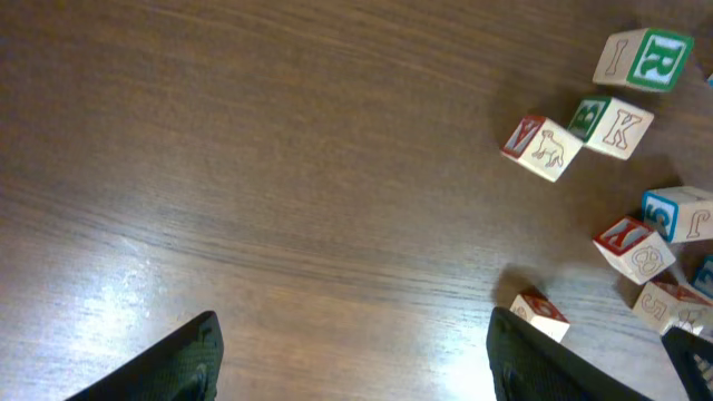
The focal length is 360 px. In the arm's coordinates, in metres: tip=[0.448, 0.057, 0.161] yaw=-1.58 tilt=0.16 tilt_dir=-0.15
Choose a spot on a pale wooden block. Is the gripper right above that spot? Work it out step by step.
Pale wooden block: at (543, 146)
Where the gripper would land: (352, 179)
Offset right in the image: about 0.118 m
Offset up in the image: about 0.028 m
Image right, in the arm's axes = (cos(yaw), sin(yaw)) = (cos(-1.58), sin(-1.58)) = (-0.009, -1.000)
Image up, in the arm's axes = (-sin(yaw), cos(yaw)) = (1.000, -0.009)
Move = offset right * image right + offset up * image up = 0.118 * (-0.009, -1.000) + 0.028 * (1.000, -0.009) = (0.027, -0.118) m
New position = tip + move = (0.448, 0.057) + (0.027, -0.118) = (0.475, -0.061) m
Distance to move = sqrt(0.027^2 + (-0.118)^2) = 0.121 m
Lined up (within 0.02 m)? 0.121 >= 0.02, so no
